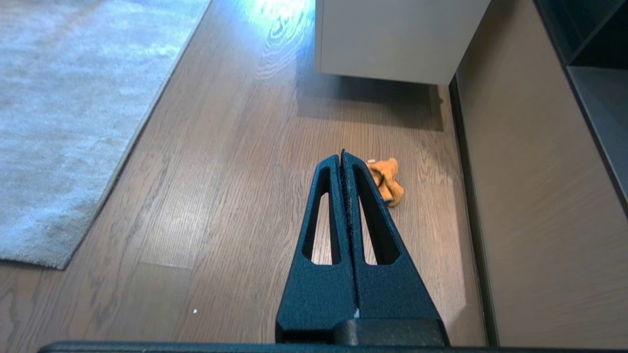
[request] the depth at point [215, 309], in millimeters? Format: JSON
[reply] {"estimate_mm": 662}
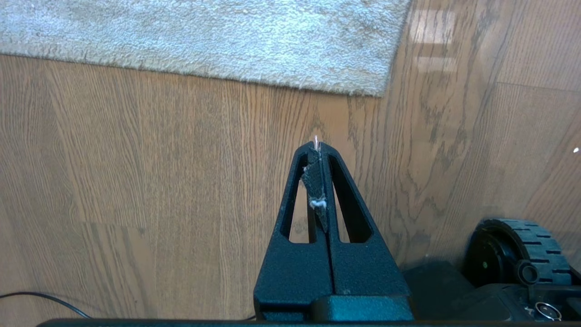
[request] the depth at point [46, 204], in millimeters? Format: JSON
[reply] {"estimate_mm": 524}
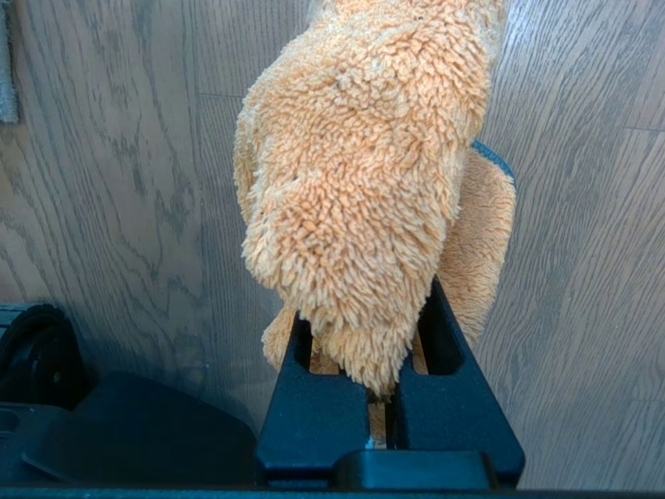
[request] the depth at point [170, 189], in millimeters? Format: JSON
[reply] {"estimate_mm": 434}
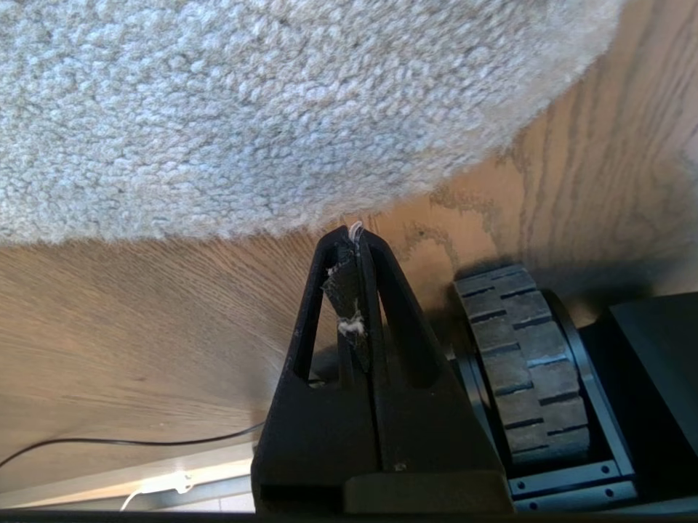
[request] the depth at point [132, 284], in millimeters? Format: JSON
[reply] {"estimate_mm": 296}
